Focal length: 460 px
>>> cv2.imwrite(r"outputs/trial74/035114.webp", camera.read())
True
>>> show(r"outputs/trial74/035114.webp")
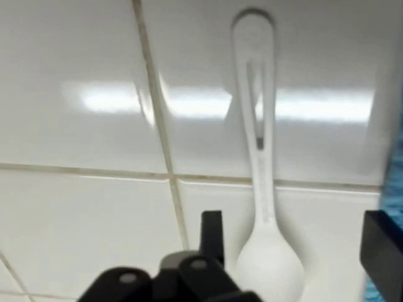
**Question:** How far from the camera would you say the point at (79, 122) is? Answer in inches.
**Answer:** 7.0 inches

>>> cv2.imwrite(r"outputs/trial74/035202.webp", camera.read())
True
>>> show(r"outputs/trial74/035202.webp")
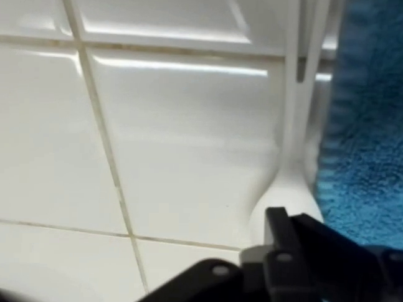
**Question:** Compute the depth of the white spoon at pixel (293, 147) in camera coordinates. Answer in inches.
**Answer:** 6.7 inches

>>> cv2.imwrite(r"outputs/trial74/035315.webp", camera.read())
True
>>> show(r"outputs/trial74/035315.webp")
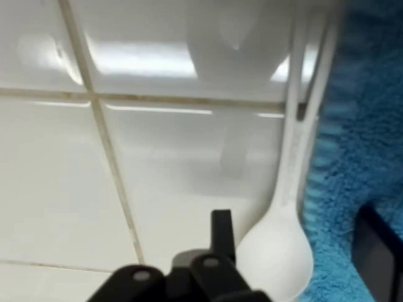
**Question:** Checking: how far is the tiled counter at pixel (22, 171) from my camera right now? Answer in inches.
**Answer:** 7.2 inches

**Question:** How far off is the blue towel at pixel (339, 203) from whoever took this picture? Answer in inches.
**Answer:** 6.2 inches

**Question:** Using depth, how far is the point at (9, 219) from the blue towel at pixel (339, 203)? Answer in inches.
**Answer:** 5.8 inches

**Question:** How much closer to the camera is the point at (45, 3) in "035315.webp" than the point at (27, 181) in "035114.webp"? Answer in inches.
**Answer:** 3.1 inches

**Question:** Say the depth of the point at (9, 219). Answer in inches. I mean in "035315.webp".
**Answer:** 8.3 inches

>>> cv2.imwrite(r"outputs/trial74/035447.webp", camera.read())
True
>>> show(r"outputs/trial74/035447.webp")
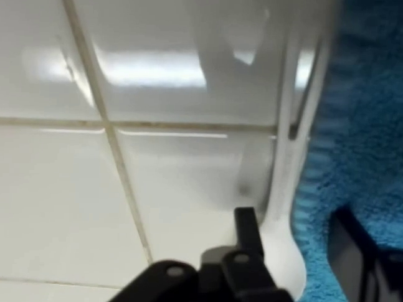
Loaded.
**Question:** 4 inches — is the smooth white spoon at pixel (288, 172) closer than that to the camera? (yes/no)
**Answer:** no

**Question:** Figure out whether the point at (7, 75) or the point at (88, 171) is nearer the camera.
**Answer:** the point at (7, 75)

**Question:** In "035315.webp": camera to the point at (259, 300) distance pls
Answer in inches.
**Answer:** 3.8 inches

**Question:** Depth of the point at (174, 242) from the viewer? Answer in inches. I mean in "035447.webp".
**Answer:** 7.7 inches

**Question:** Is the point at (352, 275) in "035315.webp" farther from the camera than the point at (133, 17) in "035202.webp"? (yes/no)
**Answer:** yes

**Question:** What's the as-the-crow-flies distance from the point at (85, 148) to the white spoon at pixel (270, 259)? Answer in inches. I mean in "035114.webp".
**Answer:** 3.9 inches

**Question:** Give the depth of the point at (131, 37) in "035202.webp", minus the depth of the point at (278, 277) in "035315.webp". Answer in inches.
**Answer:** -1.8 inches

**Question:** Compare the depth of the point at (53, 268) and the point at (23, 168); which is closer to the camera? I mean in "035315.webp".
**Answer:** the point at (23, 168)

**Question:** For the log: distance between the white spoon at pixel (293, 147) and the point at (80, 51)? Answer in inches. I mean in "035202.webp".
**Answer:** 3.3 inches

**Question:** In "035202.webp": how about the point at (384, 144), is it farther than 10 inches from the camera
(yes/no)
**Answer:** no

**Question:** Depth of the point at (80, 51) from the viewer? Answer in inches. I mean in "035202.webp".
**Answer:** 6.2 inches

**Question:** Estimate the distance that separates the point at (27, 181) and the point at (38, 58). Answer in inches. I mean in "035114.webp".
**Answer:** 2.7 inches

